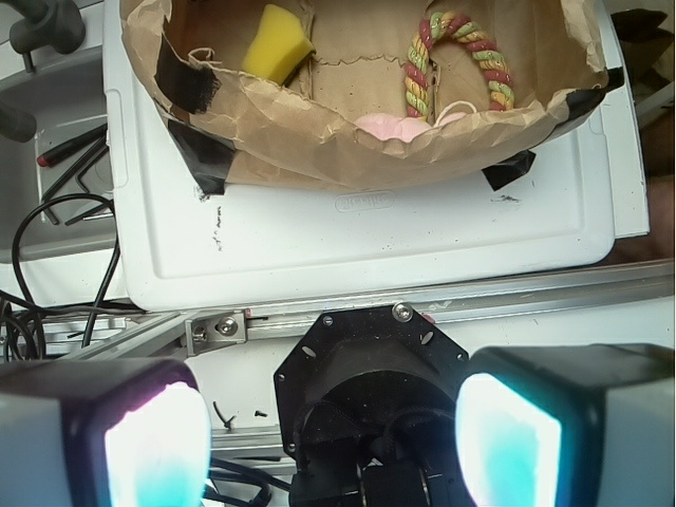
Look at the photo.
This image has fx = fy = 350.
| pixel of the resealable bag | can't see any resealable bag |
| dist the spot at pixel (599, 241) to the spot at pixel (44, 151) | 0.590 m |
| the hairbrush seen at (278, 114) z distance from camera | can't see any hairbrush |
